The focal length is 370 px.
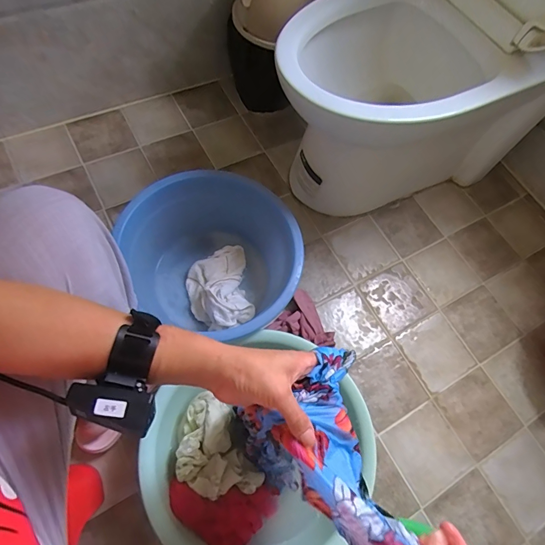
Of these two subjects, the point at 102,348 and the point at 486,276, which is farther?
the point at 486,276

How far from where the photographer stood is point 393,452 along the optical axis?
0.76 metres

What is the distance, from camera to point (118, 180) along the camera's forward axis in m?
1.00

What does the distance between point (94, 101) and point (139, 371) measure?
0.95 m

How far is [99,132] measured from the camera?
1.03m

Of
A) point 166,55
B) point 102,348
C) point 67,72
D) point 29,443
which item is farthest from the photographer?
point 166,55

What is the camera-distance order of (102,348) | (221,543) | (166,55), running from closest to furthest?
(102,348) < (221,543) < (166,55)

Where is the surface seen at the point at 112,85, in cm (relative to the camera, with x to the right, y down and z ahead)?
(-43.6, -51.0, 101.9)

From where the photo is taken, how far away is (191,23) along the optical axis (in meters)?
1.00

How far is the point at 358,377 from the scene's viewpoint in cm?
82.4

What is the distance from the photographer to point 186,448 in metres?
0.63

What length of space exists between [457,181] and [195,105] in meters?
0.82

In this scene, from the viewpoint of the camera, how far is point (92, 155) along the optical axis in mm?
1044

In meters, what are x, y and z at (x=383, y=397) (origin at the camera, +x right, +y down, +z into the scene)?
(0.241, 0.271, 0.810)

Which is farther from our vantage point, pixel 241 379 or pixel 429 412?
pixel 429 412

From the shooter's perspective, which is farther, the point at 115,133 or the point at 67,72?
the point at 115,133

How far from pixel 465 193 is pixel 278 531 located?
0.97m

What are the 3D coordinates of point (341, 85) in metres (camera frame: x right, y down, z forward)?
(0.154, -0.416, 0.832)

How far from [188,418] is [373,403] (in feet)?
1.28

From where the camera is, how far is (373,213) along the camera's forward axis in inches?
39.80

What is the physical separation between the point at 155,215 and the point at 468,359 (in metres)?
0.78

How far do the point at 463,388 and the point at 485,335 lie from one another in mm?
147

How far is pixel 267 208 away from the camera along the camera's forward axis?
85.5cm
